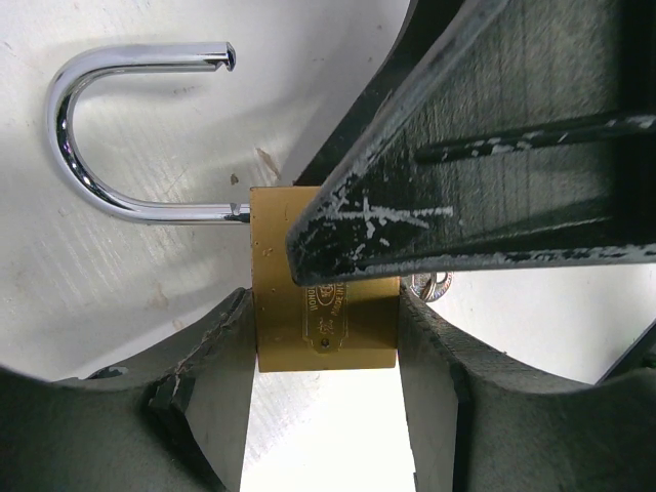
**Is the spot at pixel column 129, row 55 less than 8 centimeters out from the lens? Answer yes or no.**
No

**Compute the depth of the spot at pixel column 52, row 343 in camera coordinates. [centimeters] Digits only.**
13.2

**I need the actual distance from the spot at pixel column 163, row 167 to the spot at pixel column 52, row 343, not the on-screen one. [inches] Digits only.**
2.8

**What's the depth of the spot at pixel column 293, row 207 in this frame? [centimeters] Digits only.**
13.3

